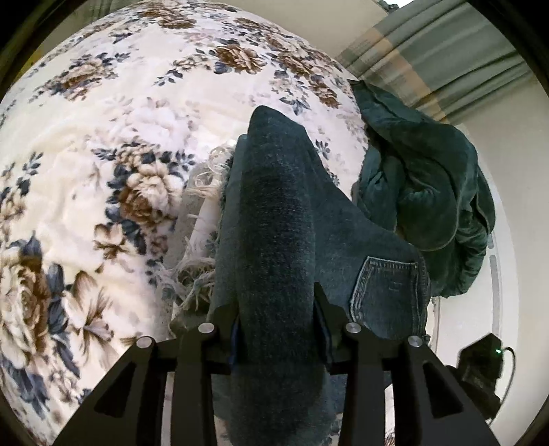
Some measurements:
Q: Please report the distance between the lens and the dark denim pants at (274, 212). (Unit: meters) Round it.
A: 0.10 m
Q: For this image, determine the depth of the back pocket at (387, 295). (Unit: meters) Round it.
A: 0.18 m
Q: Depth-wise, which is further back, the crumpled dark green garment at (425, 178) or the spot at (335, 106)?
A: the spot at (335, 106)
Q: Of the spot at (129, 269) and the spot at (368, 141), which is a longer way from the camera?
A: the spot at (368, 141)
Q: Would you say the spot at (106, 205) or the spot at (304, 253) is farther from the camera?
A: the spot at (106, 205)
